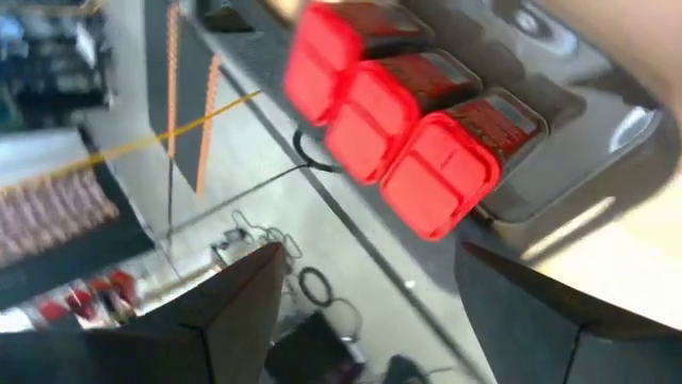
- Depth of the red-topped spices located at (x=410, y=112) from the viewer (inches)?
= 6.9
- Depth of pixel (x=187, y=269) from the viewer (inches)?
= 137.6
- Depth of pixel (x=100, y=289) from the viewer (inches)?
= 135.4
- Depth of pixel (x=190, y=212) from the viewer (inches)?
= 124.4
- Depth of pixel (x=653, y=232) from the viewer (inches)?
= 7.4
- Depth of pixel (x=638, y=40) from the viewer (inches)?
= 6.5
